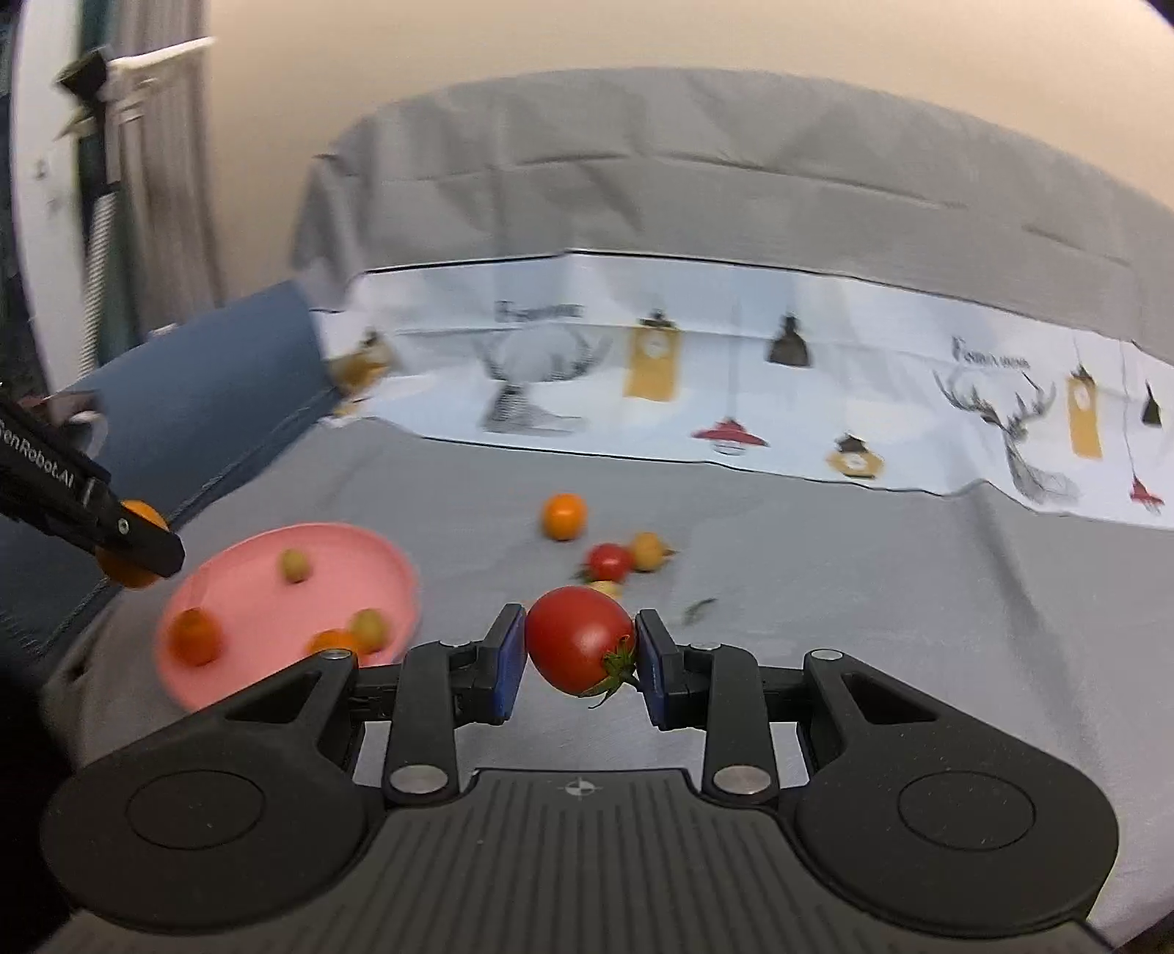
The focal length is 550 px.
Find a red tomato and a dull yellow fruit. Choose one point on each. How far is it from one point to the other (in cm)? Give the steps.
Red tomato: at (580, 637), depth ≈ 13.1 cm
Dull yellow fruit: at (295, 564), depth ≈ 37.8 cm
Offset across the image ≈ 22.0 cm
Depth offset = 37.8 - 13.1 = 24.7 cm
Straight-line distance = sqrt(offset across the image^2 + depth offset^2) = sqrt(22.0^2 + 24.7^2) = 33.1 cm
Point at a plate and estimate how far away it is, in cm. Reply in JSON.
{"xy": [271, 617], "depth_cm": 34.8}
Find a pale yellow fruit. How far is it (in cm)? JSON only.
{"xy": [646, 548], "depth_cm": 40.0}
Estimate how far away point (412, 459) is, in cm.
54.7
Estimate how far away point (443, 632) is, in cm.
35.3
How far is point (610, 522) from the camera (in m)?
0.46
